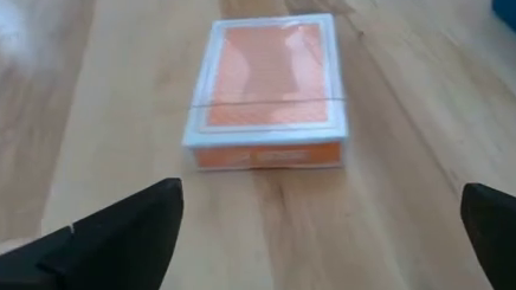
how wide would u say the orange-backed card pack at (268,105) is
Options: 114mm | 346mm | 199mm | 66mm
66mm
